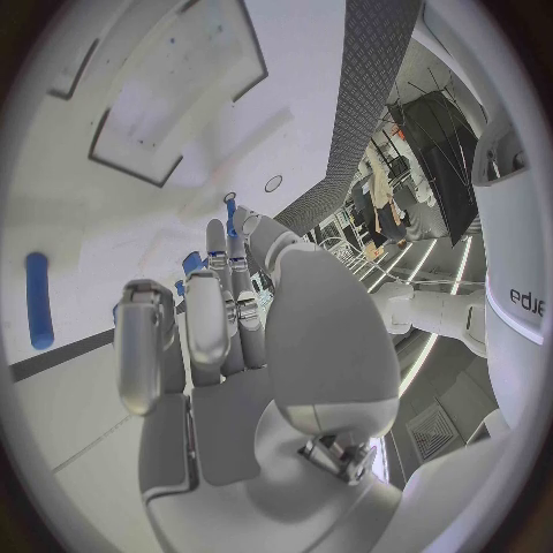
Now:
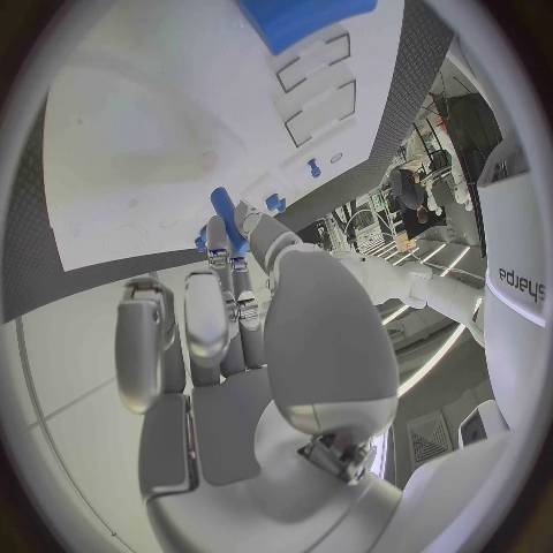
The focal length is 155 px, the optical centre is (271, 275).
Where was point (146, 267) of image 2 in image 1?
[78, 350]
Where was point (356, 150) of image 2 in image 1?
[306, 167]
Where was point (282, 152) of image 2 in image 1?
[172, 199]
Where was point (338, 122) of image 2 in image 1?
[259, 123]
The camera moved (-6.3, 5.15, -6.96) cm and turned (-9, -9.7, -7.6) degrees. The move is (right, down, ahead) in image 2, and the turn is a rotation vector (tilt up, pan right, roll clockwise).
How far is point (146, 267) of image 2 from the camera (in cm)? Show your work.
Same point in image 1: (78, 350)
Lens distortion: too large to triangulate
Depth ≈ 27.2 cm
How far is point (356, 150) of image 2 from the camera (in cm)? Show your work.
Same point in image 1: (306, 167)
Lens distortion: too large to triangulate
Depth ≈ 21.3 cm
